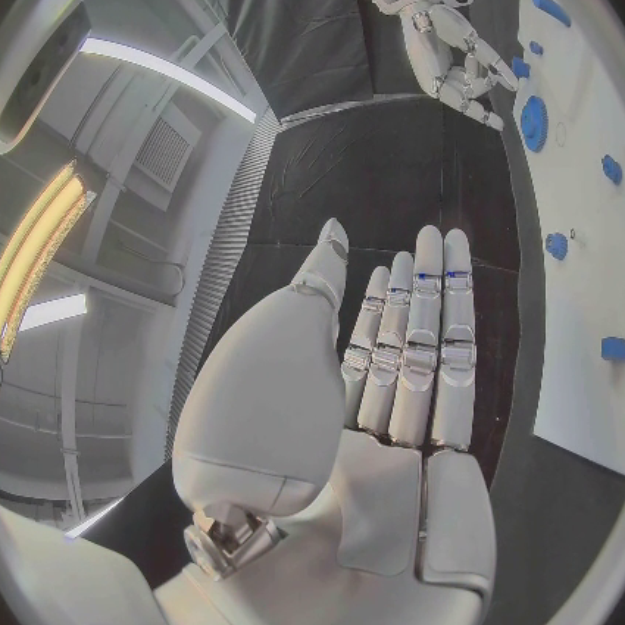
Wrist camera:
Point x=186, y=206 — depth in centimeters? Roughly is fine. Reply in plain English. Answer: Point x=186, y=206 is at a depth of 169 cm.
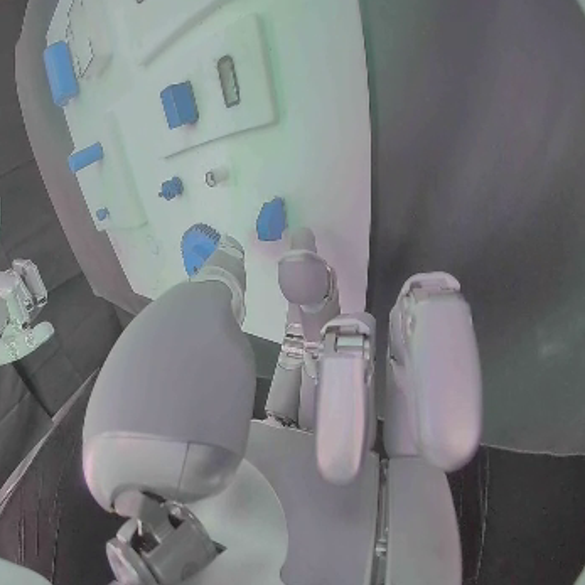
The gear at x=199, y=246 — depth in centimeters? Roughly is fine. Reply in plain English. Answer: The gear at x=199, y=246 is at a depth of 19 cm.
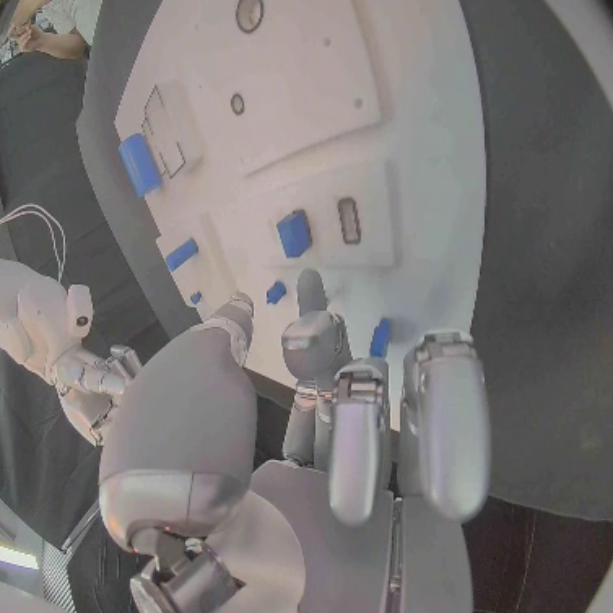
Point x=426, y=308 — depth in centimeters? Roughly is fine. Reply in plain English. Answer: Point x=426, y=308 is at a depth of 14 cm.
